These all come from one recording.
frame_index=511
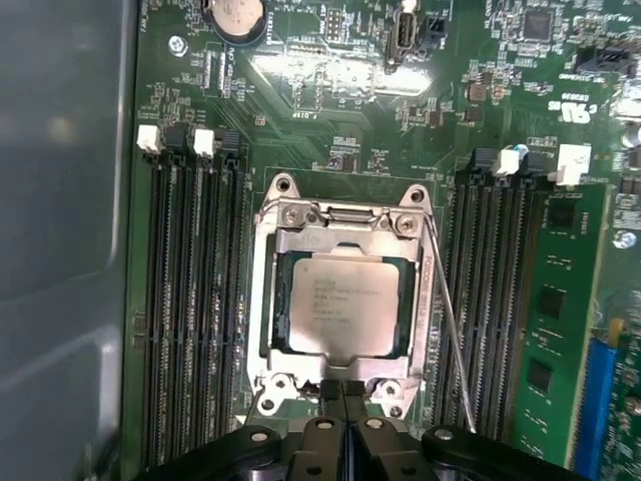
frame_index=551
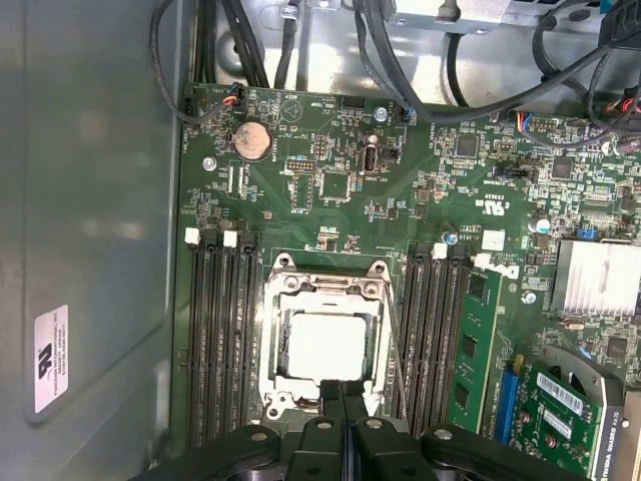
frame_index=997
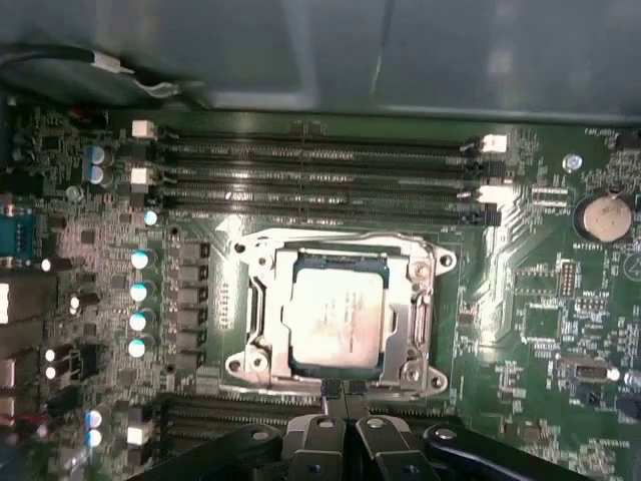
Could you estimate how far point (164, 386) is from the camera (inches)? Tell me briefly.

Looks like 7.6 inches.

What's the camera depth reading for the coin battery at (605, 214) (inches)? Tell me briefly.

About 6.7 inches from the camera.

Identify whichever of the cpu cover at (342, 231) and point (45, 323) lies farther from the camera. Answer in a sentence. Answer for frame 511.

The cpu cover at (342, 231) is further.

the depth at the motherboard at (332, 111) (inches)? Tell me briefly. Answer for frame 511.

About 6.5 inches.

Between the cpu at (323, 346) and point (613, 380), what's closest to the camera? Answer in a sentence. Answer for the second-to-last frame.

The nearer one is point (613, 380).

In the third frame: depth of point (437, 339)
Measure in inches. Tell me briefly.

About 7.2 inches from the camera.

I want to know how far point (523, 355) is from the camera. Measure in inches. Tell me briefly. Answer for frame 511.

6.6 inches, roughly.

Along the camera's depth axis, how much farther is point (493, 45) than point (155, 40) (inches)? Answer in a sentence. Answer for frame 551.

Point (493, 45) sits 2.3 inches further back.

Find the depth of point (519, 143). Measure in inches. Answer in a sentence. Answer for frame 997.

Point (519, 143) sits about 6.9 inches away.

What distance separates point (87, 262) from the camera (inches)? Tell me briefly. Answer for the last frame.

7.5 inches from the camera.

